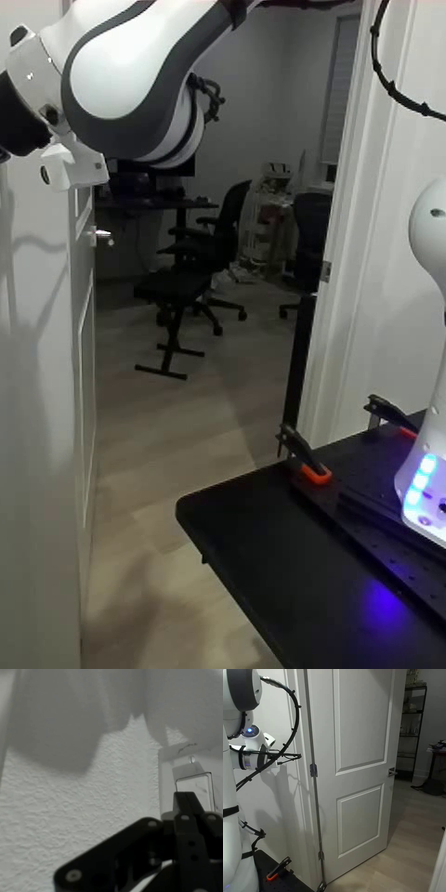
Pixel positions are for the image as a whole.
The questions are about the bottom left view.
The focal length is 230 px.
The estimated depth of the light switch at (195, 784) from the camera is 19.3 cm.
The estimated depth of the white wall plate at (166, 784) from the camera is 21.8 cm.
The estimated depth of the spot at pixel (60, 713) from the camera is 18.3 cm.
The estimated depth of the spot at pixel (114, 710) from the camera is 22.8 cm.
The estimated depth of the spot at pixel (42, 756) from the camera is 16.7 cm.
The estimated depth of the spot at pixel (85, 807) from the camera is 18.3 cm.
